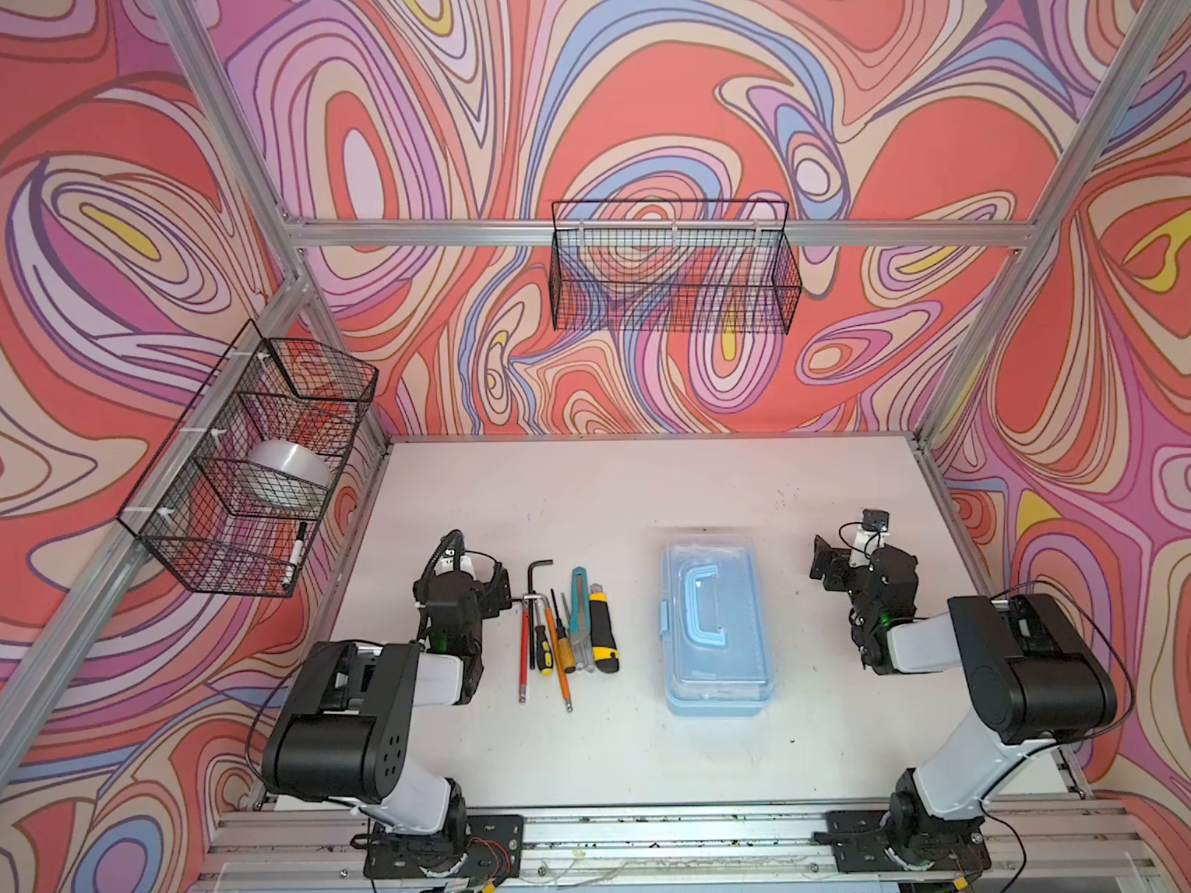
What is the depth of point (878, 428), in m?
1.29
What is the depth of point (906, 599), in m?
0.76
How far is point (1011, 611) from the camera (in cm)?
56.9
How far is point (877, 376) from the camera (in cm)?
118.0
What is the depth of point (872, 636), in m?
0.76
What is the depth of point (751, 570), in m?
0.94
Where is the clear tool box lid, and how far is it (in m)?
(714, 629), 0.815 m
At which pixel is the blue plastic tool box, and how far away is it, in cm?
(715, 637), 81.1 cm
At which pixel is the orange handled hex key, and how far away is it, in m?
(546, 607), 0.971 m
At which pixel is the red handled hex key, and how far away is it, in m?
(524, 627), 0.940 m
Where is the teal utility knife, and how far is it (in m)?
(580, 590), 0.984 m
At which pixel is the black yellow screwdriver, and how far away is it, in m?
(544, 652), 0.903 m
